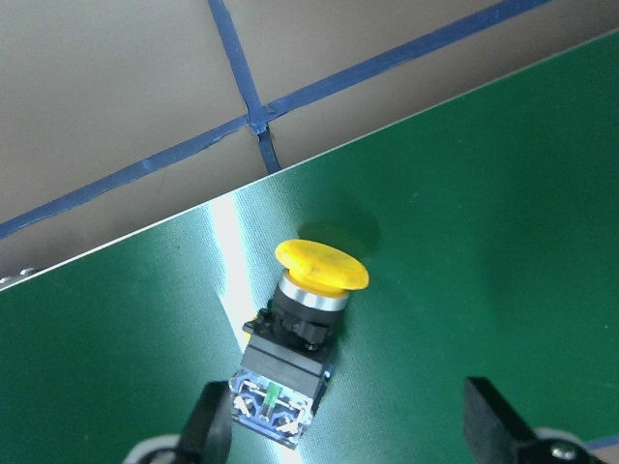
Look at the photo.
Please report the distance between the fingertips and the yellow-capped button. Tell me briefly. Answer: Around 5.1 cm to the yellow-capped button.
